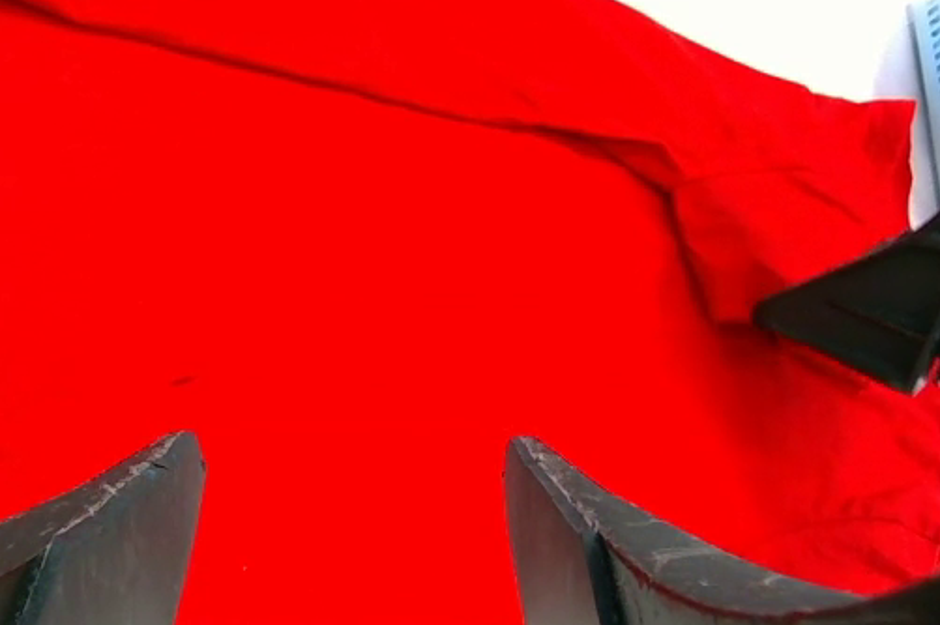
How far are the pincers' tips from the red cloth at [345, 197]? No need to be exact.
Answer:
176 millimeters.
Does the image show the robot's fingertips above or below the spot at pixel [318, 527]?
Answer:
Above.
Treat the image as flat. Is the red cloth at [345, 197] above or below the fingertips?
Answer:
Above.
